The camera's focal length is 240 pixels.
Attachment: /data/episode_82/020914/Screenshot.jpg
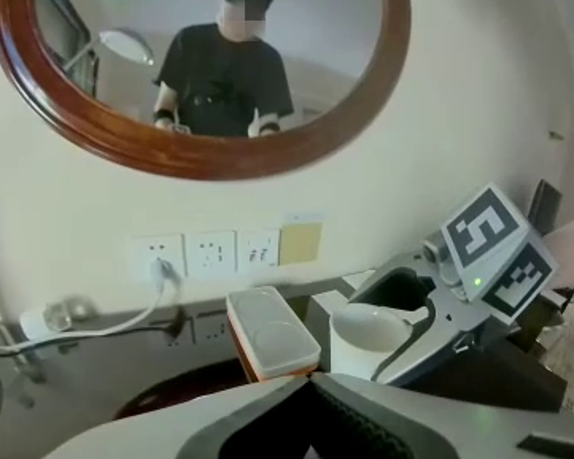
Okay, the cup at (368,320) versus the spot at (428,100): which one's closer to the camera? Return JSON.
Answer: {"value": "cup at (368,320)"}
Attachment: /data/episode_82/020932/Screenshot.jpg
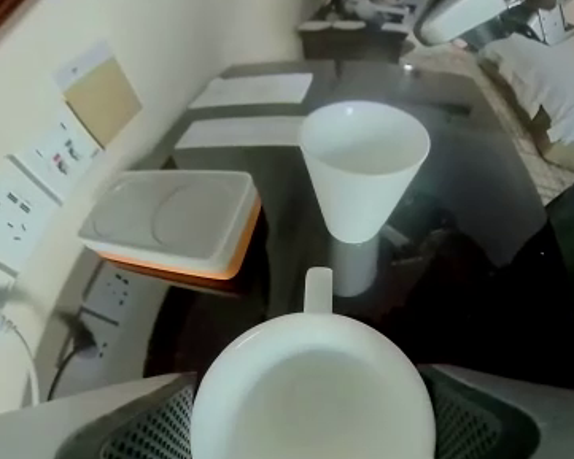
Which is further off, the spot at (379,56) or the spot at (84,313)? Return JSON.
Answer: {"value": "spot at (379,56)"}
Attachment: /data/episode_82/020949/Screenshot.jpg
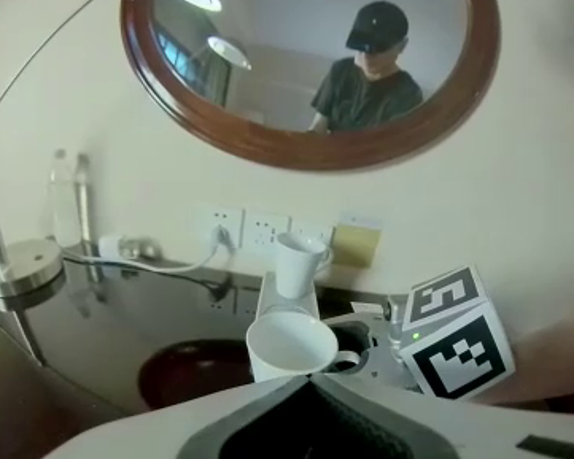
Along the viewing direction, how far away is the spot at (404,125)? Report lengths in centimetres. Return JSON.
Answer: {"value_cm": 41.3}
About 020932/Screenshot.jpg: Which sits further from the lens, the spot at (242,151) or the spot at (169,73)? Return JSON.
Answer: {"value": "spot at (169,73)"}
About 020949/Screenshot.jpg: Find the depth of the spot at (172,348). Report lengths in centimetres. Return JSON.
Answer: {"value_cm": 29.4}
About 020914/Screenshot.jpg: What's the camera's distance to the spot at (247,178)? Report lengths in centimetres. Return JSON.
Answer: {"value_cm": 41.4}
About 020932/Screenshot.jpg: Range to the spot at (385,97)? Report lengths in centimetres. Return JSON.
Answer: {"value_cm": 35.0}
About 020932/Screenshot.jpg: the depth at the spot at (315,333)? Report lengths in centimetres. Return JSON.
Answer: {"value_cm": 7.7}
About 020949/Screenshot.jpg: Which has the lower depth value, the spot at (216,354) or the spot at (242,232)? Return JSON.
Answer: {"value": "spot at (216,354)"}
